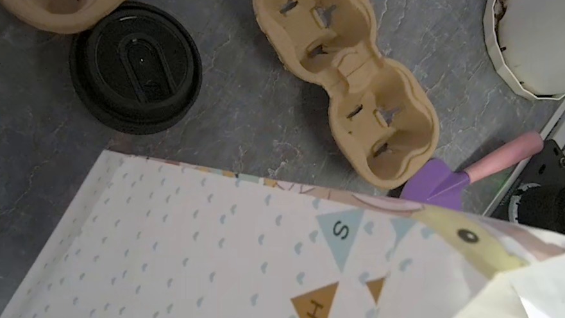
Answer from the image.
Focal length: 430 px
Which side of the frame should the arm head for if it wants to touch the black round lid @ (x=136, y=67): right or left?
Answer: Left
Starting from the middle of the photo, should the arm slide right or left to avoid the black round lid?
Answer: Right
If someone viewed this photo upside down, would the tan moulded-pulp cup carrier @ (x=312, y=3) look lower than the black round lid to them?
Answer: Yes
